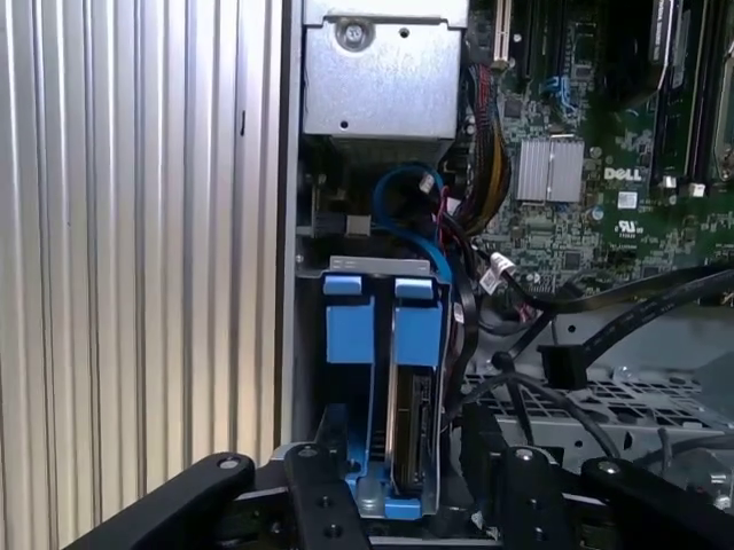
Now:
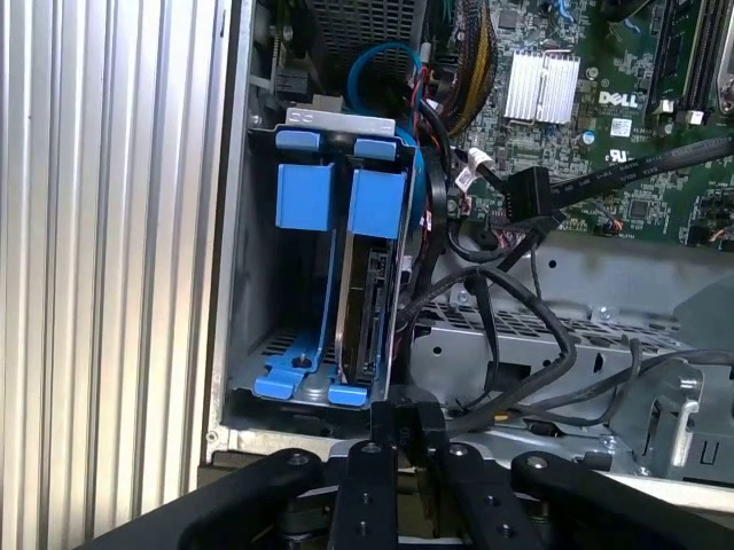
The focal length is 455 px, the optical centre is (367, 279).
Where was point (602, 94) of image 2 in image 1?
[607, 170]
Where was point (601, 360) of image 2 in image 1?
[630, 438]
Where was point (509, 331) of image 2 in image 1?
[540, 412]
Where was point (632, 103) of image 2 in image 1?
[636, 177]
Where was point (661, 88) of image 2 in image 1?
[662, 164]
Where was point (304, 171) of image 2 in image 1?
[349, 311]
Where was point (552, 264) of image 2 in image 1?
[571, 329]
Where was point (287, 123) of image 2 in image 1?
[331, 269]
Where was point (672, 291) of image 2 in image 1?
[689, 346]
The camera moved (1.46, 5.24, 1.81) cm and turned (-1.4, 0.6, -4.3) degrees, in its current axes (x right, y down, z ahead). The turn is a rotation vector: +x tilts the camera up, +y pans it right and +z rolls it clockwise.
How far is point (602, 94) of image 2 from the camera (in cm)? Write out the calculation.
Match in image 1: (607, 170)
Lens distortion: small
With the camera's turn undone = (607, 170) rotated by (1.4, -0.6, 4.3) degrees = (610, 177)
Shift in y = 177 - 94 = 83 px
Pixels from centre = 177 - 279 = -102 px
Depth = (focal length * move down - pixels from centre * move ahead) / shift = (455 * 5.24 - (-102) * 1.81) / 83 = (2384.2 - (-184.62)) / 83 = 2568.82 / 83 = 30.9 cm
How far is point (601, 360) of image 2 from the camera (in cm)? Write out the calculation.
Match in image 1: (630, 438)
Lens distortion: small
With the camera's turn undone = (630, 438) rotated by (1.4, -0.6, 4.3) degrees = (609, 443)
Shift in y = 443 - 360 = 83 px
Pixels from centre = 443 - 279 = 164 px
Depth = (focal length * move down - pixels from centre * move ahead) / shift = (455 * 5.24 - 164 * 1.81) / 83 = (2384.2 - 296.84) / 83 = 2087.36 / 83 = 25.1 cm
